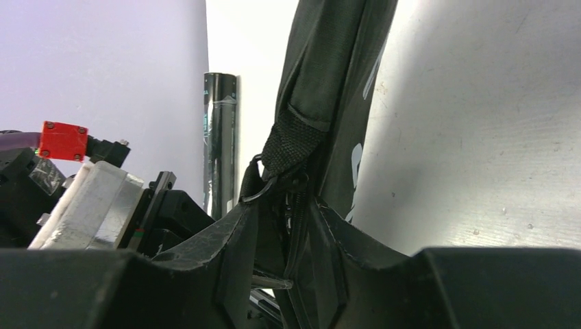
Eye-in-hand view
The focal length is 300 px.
Report the depth value at pixel <524, 163>. In cm, please. Format: JSON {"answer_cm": 24.2}
How far is it from pixel <468, 230> over to pixel <362, 180>, in cm? Format: JSON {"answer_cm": 13.1}
Tell me how far into the scene pixel <436, 219> sits, measured from the camera. In cm, please. Format: JSON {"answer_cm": 30.3}
